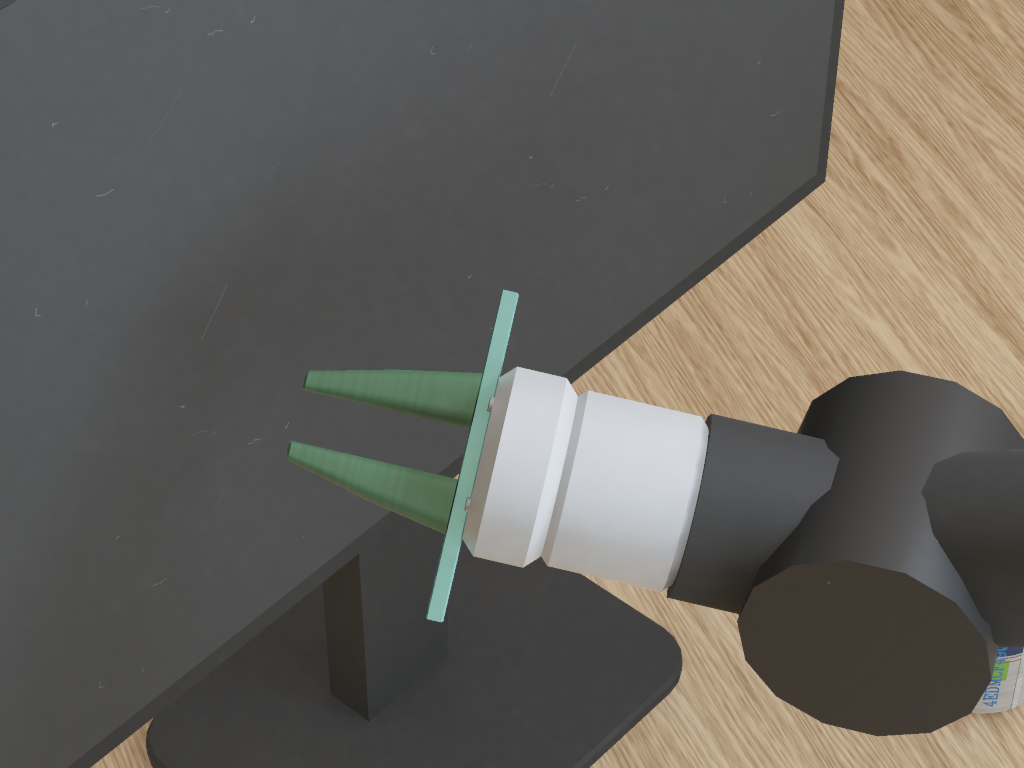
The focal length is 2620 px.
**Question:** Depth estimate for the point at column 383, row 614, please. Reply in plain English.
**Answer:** The distance between the lens and the point at column 383, row 614 is 3.9 feet.

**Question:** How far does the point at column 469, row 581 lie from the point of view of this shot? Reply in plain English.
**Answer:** Along the camera's viewing axis, the point at column 469, row 581 is 4.2 feet out.

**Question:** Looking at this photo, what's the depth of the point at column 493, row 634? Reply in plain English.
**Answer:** The z-distance from the camera to the point at column 493, row 634 is 4.1 feet.

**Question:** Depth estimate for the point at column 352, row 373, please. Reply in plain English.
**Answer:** The point at column 352, row 373 is at a depth of 2.9 feet.

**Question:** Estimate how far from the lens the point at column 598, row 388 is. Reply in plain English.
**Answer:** The point at column 598, row 388 appears at a camera distance of 4.6 feet.

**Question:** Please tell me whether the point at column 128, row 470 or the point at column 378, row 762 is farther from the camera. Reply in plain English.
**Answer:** Depth comparison of the point at column 128, row 470 and the point at column 378, row 762: the farther is the point at column 378, row 762.

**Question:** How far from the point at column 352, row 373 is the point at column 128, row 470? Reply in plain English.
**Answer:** distance from the point at column 128, row 470 to the point at column 352, row 373 is roughly 0.4 feet

